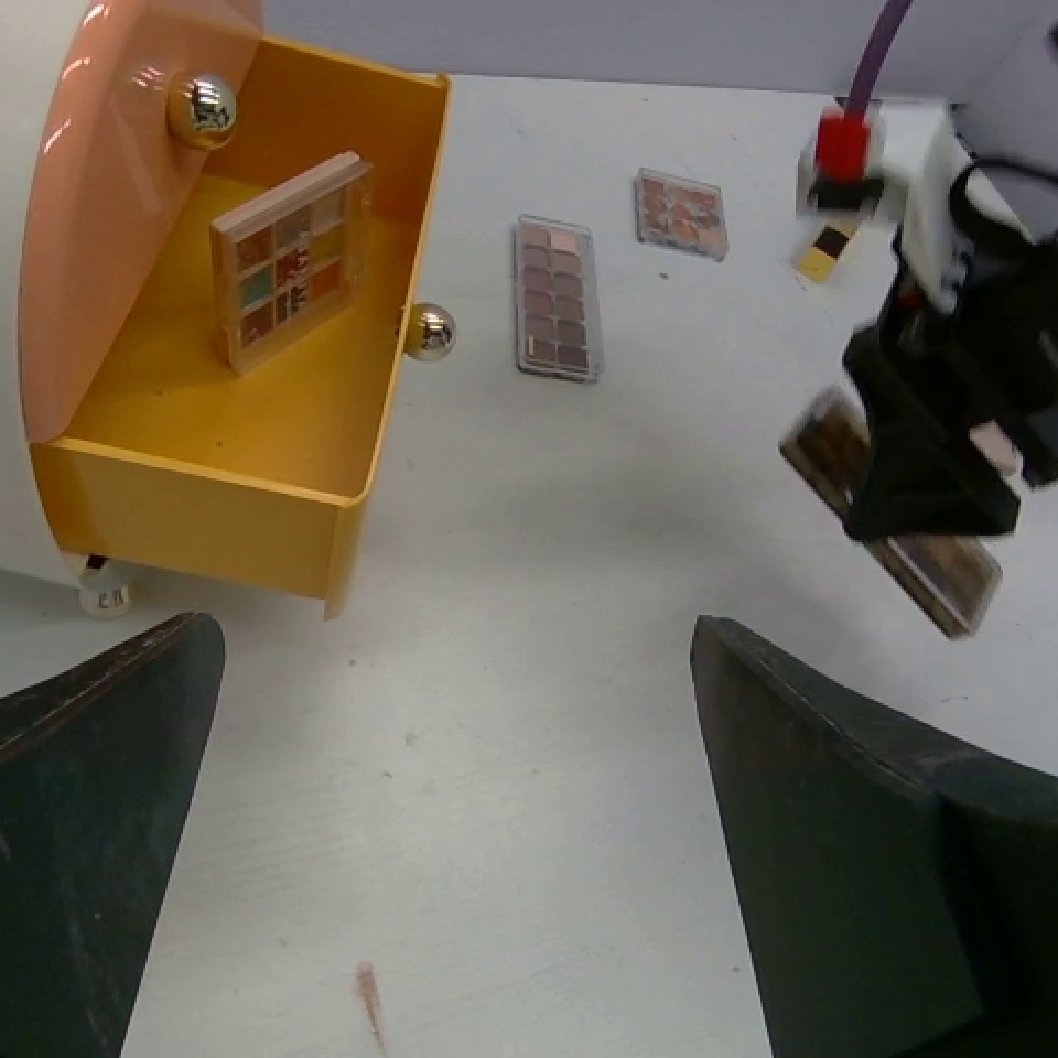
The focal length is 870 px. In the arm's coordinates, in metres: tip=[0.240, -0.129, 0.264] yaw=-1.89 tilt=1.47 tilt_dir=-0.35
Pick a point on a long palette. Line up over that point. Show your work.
Long palette: at (558, 298)
Going straight down, the gripper lands at: (315, 902)
Gap right in the picture ~ 0.114 m
Gap up in the picture ~ 0.365 m
Picture right, in the arm's axes = (cos(yaw), sin(yaw)) = (cos(-1.89), sin(-1.89)) = (-0.314, -0.949)
Picture up, in the arm's axes = (-sin(yaw), cos(yaw)) = (0.949, -0.314)
Move = gap right * picture right + gap up * picture up = 0.114 * (-0.314, -0.949) + 0.365 * (0.949, -0.314) = (0.311, -0.223) m
Goal = tip + move = (0.240, -0.129) + (0.311, -0.223) = (0.551, -0.352) m
Length of the move = sqrt(0.311**2 + (-0.223)**2) = 0.383 m
Lined up before moving (within 0.02 m)? 0.383 >= 0.02, so no
